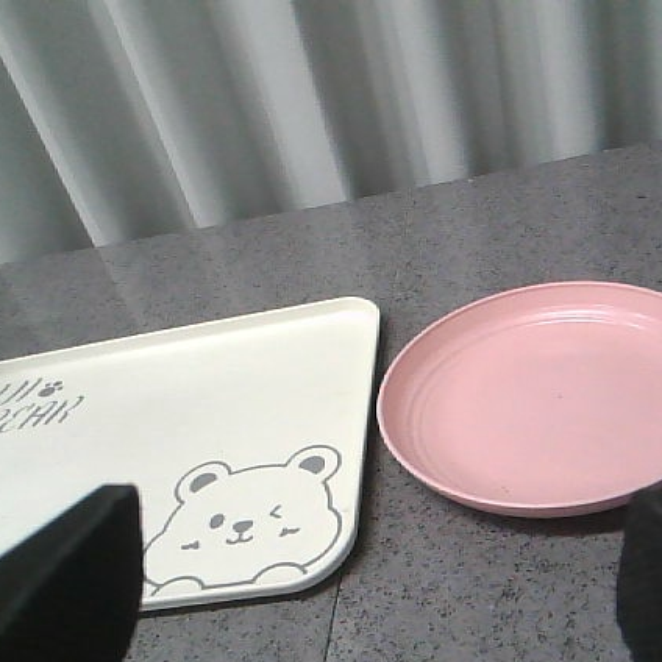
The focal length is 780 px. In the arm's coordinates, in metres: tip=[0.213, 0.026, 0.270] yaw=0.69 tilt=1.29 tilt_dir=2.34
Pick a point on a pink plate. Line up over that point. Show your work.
Pink plate: pixel (550, 398)
Spot straight below the gripper: below the picture
Error right in the picture ≈ 0.042 m
Error up in the picture ≈ 0.260 m
Picture right, in the arm's axes = (cos(yaw), sin(yaw)) = (cos(0.69), sin(0.69)) = (0.771, 0.637)
Picture up, in the arm's axes = (-sin(yaw), cos(yaw)) = (-0.637, 0.771)
Move = error right * picture right + error up * picture up = 0.042 * (0.771, 0.637) + 0.260 * (-0.637, 0.771) = (-0.133, 0.227) m
Goal = tip + move = (0.213, 0.026) + (-0.133, 0.227) = (0.080, 0.253) m
Length of the move = sqrt((-0.133)^2 + 0.227^2) = 0.263 m
Lined up already (within 0.02 m)? 0.263 >= 0.02, so no
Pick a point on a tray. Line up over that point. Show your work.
Tray: pixel (234, 420)
Spot straight below the gripper: below the picture
Error right in the picture ≈ -0.158 m
Error up in the picture ≈ 0.296 m
Picture right, in the arm's axes = (cos(yaw), sin(yaw)) = (cos(0.69), sin(0.69)) = (0.771, 0.637)
Picture up, in the arm's axes = (-sin(yaw), cos(yaw)) = (-0.637, 0.771)
Move = error right * picture right + error up * picture up = -0.158 * (0.771, 0.637) + 0.296 * (-0.637, 0.771) = (-0.310, 0.128) m
Goal = tip + move = (0.213, 0.026) + (-0.310, 0.128) = (-0.097, 0.154) m
Length of the move = sqrt((-0.310)^2 + 0.128^2) = 0.335 m
Lined up already (within 0.02 m)? 0.335 >= 0.02, so no
